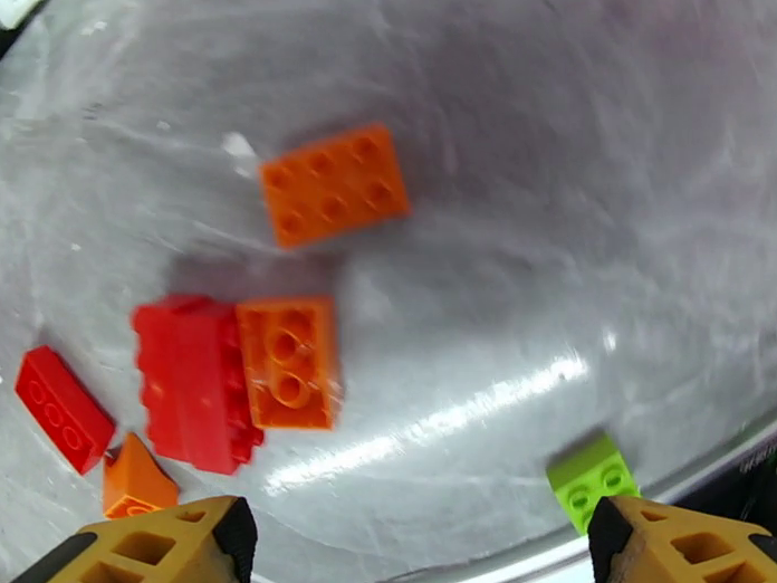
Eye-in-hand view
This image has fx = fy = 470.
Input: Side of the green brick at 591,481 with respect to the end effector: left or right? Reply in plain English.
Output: Aligning the TCP with the green brick at 591,481 requires a shift to the right.
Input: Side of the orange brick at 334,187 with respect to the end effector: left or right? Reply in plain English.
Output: Aligning the TCP with the orange brick at 334,187 requires a shift to the left.
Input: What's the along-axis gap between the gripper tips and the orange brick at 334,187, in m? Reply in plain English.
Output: The forward distance from the fingertips along the approach axis to the orange brick at 334,187 is 0.096 m.
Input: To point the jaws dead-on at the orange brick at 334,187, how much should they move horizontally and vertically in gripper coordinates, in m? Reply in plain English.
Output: The alignment correction needed for the orange brick at 334,187 in the gripper's own frame is 0.030 m left and 0.045 m up.
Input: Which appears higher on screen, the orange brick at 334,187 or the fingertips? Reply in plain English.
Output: The orange brick at 334,187 is higher in the 2D image.
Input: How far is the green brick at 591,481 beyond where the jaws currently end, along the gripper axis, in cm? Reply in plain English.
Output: The remaining forward travel before the fingers are even with the green brick at 591,481 is 5.8 cm.
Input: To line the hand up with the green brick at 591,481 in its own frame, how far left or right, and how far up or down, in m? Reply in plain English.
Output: The in-plane displacement from the gripper axis to the green brick at 591,481 amounts to 0.068 m right and 0.061 m down.
